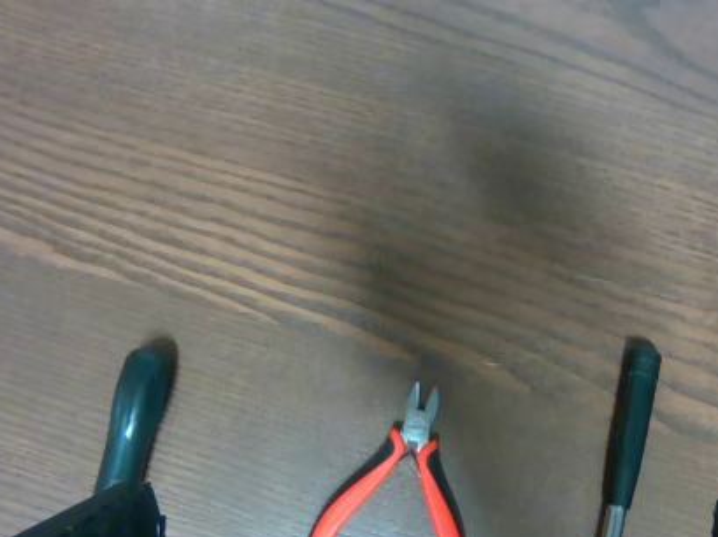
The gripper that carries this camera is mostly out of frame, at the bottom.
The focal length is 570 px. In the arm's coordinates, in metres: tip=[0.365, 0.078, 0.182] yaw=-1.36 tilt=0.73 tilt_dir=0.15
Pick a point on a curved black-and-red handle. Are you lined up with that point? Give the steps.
Curved black-and-red handle: pixel (359, 488)
Spot straight below the gripper: (412, 490)
Offset right in the image ≈ -0.025 m
Offset up in the image ≈ 0.000 m
Image right, in the arm's axes = (cos(yaw), sin(yaw)) = (cos(-1.36), sin(-1.36)) = (0.209, -0.978)
Image up, in the arm's axes = (-sin(yaw), cos(yaw)) = (0.978, 0.209)
Move = offset right × image right + offset up × image up = -0.025 × (0.209, -0.978) + 0.000 × (0.978, 0.209) = (-0.005, 0.024) m
Goal = tip + move = (0.365, 0.078) + (-0.005, 0.024) = (0.360, 0.102) m
Length of the move = √((-0.005)² + 0.024²) = 0.025 m
Lined up (within 0.02 m)? 0.025 ≥ 0.02, so no
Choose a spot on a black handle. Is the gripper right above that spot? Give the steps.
Black handle: pixel (643, 358)
Spot straight below the gripper: (412, 490)
Offset right in the image ≈ 0.116 m
Offset up in the image ≈ 0.066 m
Image right, in the arm's axes = (cos(yaw), sin(yaw)) = (cos(-1.36), sin(-1.36)) = (0.209, -0.978)
Image up, in the arm's axes = (-sin(yaw), cos(yaw)) = (0.978, 0.209)
Move = offset right × image right + offset up × image up = 0.116 × (0.209, -0.978) + 0.066 × (0.978, 0.209) = (0.089, -0.100) m
Goal = tip + move = (0.365, 0.078) + (0.089, -0.100) = (0.454, -0.022) m
Length of the move = √(0.089² + (-0.100)²) = 0.134 m
Lined up (within 0.02 m)? 0.134 ≥ 0.02, so no
